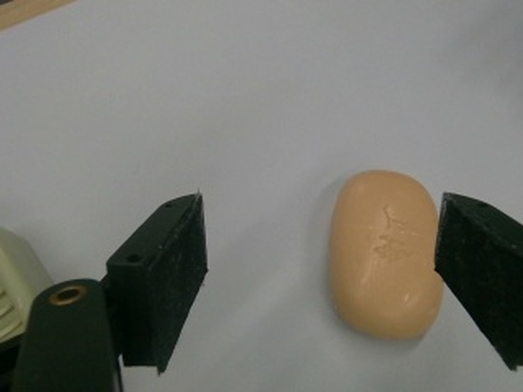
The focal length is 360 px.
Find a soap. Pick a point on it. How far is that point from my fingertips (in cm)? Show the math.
Where the fingertips would meet: at (314, 219), depth ≈ 11.4 cm
Soap: at (384, 252), depth ≈ 16.9 cm
Forward = object depth - fingertip depth = 16.9 - 11.4 = 5.5 cm
Right of the fingertips ≈ 3.8 cm
Down from the fingertips ≈ 1.9 cm
Distance = sqrt(forward^2 + right^2 + down^2) = sqrt(5.5^2 + 3.8^2 + 1.9^2) = 6.9 cm
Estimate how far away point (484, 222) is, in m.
0.082
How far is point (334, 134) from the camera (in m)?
0.238
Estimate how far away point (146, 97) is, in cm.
25.4
